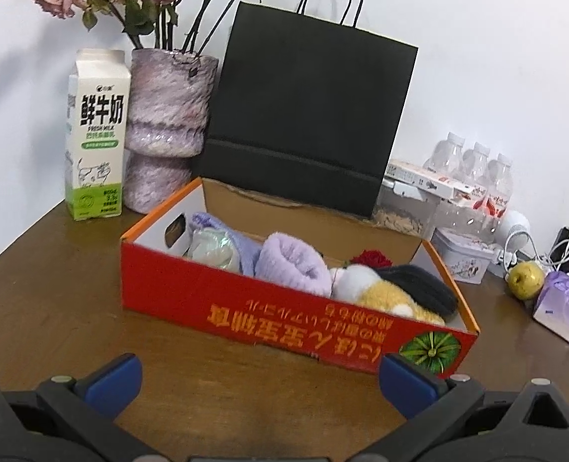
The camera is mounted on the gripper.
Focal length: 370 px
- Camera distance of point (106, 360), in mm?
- 255 millimeters
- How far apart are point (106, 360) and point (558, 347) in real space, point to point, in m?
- 0.605 meters
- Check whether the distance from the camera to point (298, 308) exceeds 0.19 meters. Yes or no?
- yes
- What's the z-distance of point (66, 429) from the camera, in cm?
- 6.5 centimeters
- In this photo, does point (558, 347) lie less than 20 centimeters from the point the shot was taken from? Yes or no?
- no
